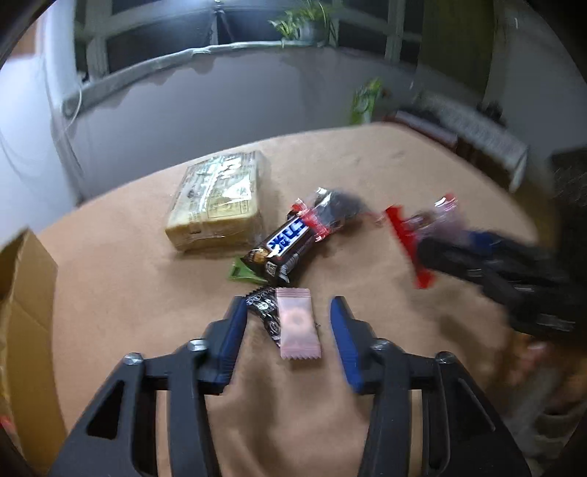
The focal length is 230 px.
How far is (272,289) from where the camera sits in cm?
14.5

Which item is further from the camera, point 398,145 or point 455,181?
point 398,145

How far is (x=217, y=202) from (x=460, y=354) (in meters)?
0.23

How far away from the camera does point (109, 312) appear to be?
13.4cm

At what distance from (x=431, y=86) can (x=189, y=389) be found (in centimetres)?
151.0

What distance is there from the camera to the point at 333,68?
0.67 m

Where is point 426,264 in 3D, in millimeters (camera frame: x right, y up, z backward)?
(75, -11, -107)

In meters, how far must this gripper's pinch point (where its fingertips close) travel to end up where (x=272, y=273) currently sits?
0.03

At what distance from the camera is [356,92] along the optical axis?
0.78 m

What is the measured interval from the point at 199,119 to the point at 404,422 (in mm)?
766

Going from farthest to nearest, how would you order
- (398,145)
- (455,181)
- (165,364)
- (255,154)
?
(398,145) > (455,181) > (255,154) > (165,364)

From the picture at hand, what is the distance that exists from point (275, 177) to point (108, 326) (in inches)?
9.14

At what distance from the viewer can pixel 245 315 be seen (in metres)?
0.10

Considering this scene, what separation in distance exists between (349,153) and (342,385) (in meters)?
0.30

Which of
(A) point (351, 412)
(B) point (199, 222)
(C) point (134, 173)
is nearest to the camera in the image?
(A) point (351, 412)

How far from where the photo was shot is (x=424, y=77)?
0.81 metres

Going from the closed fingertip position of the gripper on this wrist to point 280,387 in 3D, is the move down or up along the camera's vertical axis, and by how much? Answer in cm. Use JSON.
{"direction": "down", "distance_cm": 4.8}

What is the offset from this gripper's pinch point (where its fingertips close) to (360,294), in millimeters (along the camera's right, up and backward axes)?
(52, -2, -26)

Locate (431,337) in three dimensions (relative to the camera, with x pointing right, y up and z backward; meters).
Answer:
(0.102, -0.067, -0.130)

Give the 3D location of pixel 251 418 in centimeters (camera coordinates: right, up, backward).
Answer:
(-2.1, -9.8, -9.8)

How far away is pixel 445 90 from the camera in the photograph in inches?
36.10

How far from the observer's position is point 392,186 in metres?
0.26

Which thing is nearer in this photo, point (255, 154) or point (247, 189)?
point (247, 189)

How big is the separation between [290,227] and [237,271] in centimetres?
5.2

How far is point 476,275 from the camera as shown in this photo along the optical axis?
8.3cm

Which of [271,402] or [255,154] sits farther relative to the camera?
[255,154]

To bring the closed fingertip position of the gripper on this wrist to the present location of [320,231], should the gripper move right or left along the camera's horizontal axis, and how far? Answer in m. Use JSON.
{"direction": "right", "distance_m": 0.024}
